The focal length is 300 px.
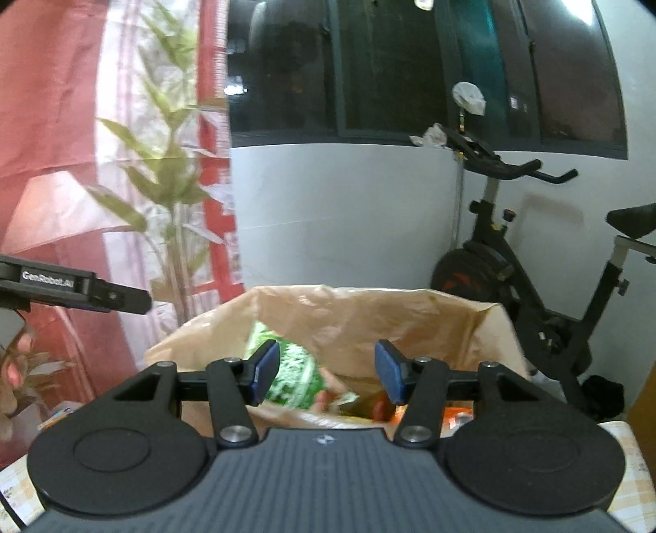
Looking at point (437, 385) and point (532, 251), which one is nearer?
point (437, 385)

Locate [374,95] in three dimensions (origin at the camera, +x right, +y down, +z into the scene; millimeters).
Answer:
(241, -852, 1306)

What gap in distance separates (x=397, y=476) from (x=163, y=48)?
0.797 m

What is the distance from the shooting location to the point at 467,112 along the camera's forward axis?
1367mm

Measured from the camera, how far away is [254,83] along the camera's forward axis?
1.090 m

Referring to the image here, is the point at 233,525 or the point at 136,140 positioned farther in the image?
the point at 136,140

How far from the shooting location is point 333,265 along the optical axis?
127.1cm

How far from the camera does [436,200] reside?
141.9 centimetres

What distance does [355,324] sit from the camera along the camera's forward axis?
361 mm

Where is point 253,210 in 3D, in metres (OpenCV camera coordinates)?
(-0.261, -0.219, 1.073)

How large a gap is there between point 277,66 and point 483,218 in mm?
1076

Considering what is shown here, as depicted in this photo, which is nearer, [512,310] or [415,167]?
[512,310]

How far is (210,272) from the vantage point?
2.416 feet

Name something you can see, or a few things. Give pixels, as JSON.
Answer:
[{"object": "green packet", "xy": [295, 372]}]

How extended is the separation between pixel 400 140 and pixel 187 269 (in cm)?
116.5

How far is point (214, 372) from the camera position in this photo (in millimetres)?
87

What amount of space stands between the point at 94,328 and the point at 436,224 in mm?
1442

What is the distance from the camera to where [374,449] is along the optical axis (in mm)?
52
